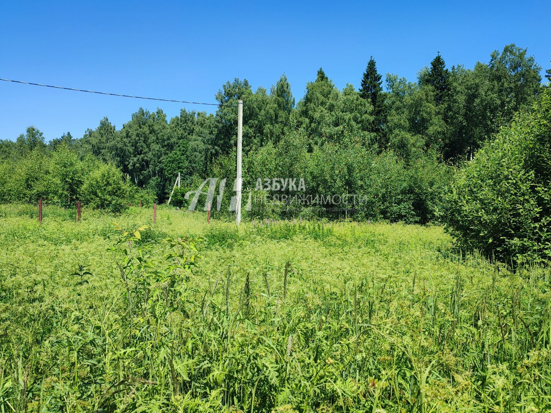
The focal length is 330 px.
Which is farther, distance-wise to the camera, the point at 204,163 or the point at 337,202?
the point at 204,163

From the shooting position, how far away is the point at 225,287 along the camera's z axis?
353 centimetres

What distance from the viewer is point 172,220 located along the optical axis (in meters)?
18.5

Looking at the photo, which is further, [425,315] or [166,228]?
[166,228]

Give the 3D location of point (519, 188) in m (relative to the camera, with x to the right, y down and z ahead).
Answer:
(5.13, -0.39, 7.01)

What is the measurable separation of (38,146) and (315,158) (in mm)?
70295

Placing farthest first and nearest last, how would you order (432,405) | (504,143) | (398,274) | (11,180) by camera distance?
(11,180), (504,143), (398,274), (432,405)

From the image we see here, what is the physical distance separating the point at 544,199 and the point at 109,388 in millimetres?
7936

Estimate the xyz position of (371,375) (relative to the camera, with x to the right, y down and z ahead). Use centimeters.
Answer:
(56, 99, 199)

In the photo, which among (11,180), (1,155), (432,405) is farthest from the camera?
(1,155)

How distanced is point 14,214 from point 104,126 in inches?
2183

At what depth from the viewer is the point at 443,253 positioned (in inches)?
323

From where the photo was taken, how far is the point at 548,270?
17.0ft

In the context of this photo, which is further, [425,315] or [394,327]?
[425,315]

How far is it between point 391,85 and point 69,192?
120 ft

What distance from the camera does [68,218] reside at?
17260mm

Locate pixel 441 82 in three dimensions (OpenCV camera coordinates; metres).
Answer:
(21.01, -15.76, 41.67)

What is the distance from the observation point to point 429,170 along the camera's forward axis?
21.7 metres

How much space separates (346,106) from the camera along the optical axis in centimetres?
3325

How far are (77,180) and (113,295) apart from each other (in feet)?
74.0

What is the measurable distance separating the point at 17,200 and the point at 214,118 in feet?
66.2

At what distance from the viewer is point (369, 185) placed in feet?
64.2

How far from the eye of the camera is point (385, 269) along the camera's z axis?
4874 millimetres
